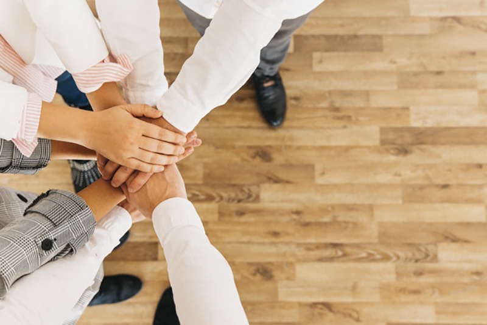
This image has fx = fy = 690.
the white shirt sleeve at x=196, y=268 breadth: 0.12 meters
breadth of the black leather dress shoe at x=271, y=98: 0.09 meters
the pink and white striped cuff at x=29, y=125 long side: 0.13 meters
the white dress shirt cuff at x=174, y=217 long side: 0.10 meters
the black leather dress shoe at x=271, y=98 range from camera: 2.26 meters
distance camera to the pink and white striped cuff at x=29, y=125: 1.51 meters
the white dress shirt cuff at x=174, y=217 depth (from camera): 1.58 meters
